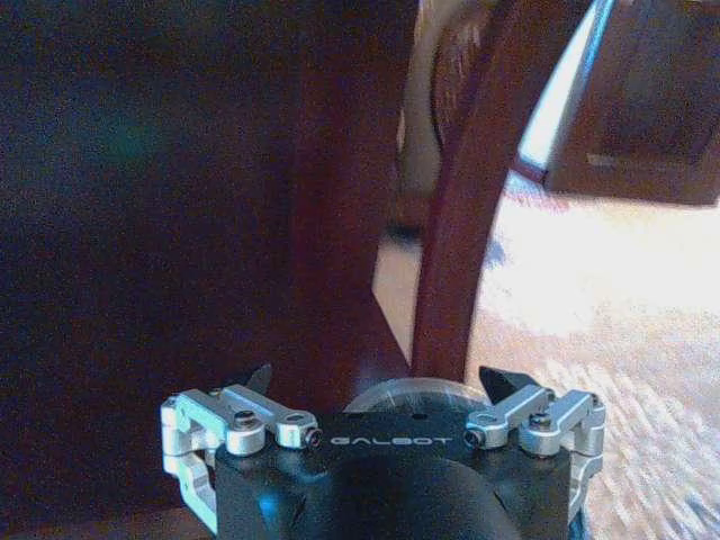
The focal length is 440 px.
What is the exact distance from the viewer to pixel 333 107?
683mm

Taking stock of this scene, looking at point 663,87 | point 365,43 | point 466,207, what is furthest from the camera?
point 663,87

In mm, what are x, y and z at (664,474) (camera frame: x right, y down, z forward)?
(503, 328, 712)

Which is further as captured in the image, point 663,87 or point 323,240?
point 663,87

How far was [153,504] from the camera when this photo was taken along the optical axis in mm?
503

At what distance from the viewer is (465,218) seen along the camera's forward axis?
46.7 centimetres

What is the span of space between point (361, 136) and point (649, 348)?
83.6 cm

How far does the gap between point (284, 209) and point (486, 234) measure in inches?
14.62

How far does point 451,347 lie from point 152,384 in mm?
434

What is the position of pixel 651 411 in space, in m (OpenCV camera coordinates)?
(0.566, 0.264, 0.833)

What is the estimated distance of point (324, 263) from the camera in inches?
32.34

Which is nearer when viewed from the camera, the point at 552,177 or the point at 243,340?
the point at 243,340

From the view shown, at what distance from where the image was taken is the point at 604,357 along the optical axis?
0.965 m

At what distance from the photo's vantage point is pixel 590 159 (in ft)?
6.165

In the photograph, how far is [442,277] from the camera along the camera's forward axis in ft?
1.628

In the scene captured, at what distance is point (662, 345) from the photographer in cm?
102.9

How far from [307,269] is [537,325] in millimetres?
583

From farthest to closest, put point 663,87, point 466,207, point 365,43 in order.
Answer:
point 663,87, point 365,43, point 466,207

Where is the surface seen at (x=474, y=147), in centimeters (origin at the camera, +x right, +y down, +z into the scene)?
(11.4, -12.1, 42.2)

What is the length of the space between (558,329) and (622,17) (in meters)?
1.329

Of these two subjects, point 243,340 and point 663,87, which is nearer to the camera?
point 243,340

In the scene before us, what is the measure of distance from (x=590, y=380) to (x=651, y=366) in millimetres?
184

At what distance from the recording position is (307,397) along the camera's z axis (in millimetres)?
666
